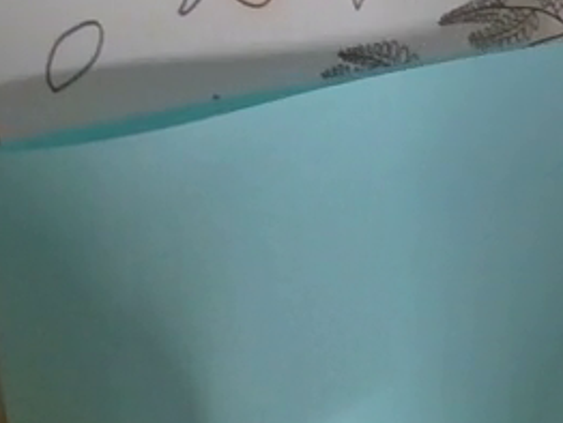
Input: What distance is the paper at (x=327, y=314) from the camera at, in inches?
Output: 4.3
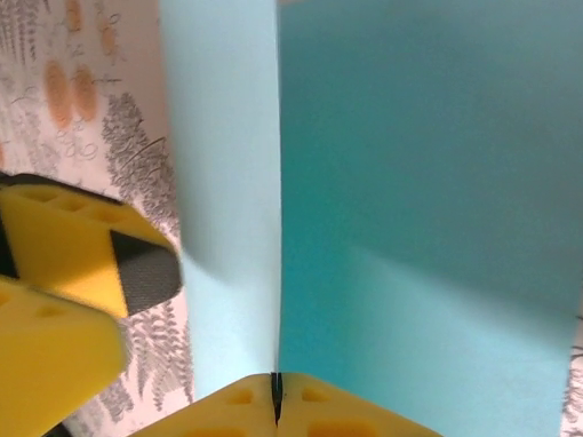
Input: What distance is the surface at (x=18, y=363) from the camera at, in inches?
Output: 3.2
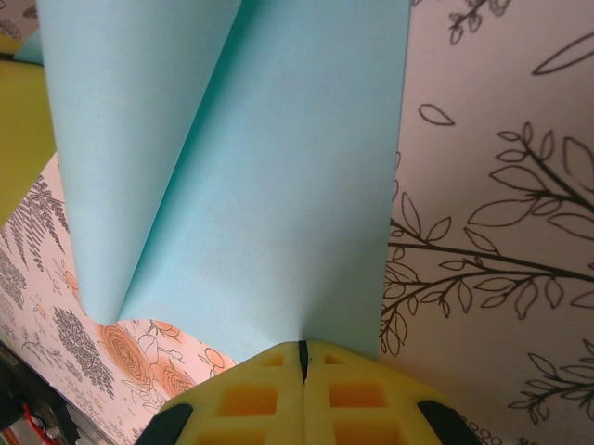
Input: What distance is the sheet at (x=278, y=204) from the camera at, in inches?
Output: 3.1
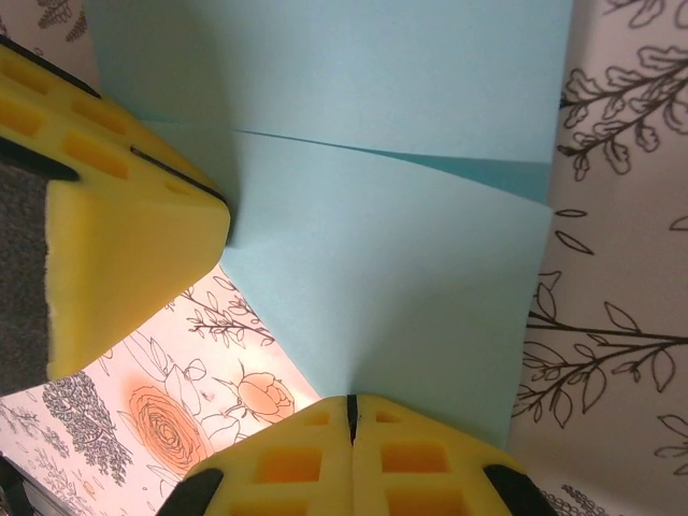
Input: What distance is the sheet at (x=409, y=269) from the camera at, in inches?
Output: 2.9
